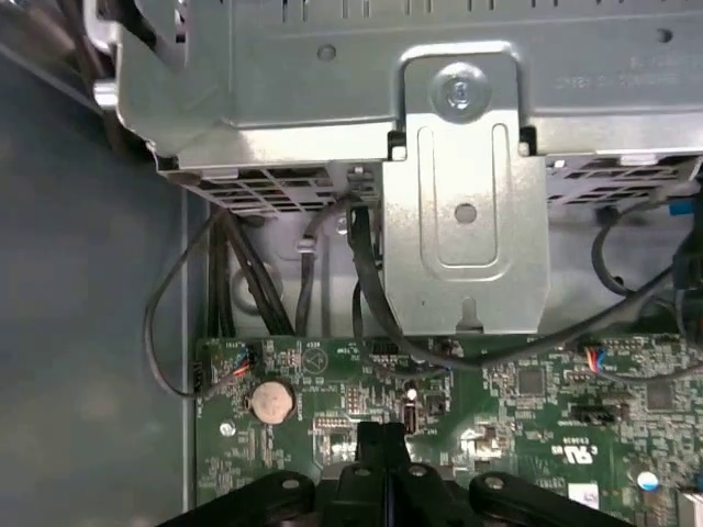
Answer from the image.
Comparing the grey metal drive bracket at (460, 197) and the coin battery at (274, 402), the more distant object is the coin battery.
Pixel (263, 165) appears at a camera distance of 0.138 m.
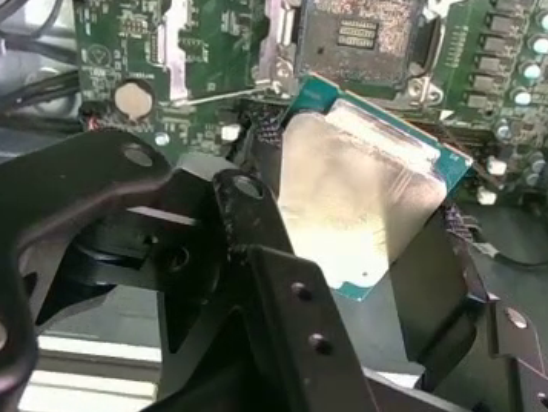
Comparing the chip at (350, 192) and the socket at (359, 23), the more distant object is the socket.
Pixel (436, 43) appears at a camera distance of 0.306 m.
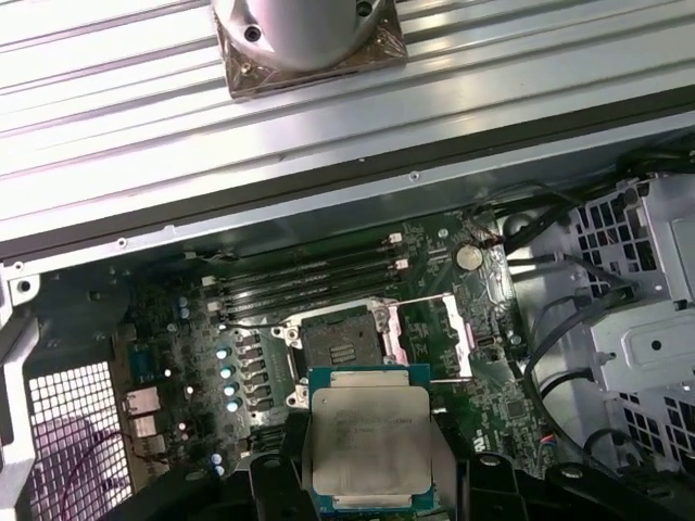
Comparing pixel (480, 155) and pixel (153, 431), the more distant object is pixel (153, 431).
Pixel (143, 21) appears at a camera distance of 0.389 m.
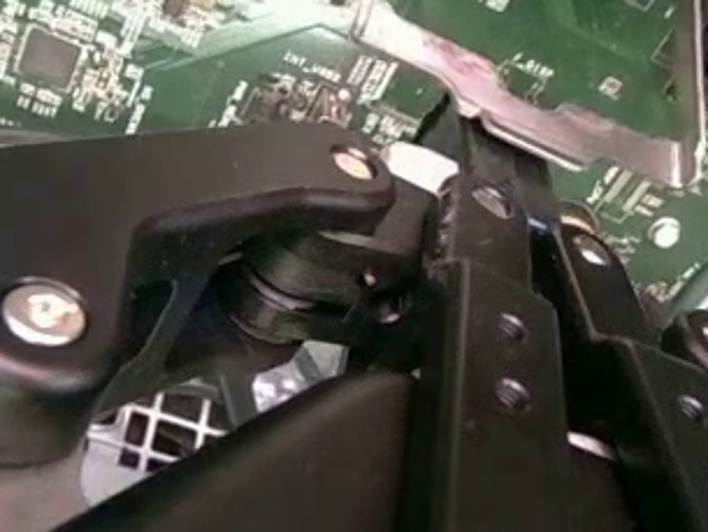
Comparing pixel (140, 161) and pixel (704, 3), the more distant object is pixel (704, 3).
Pixel (68, 203) appears at a camera distance of 0.084 m.
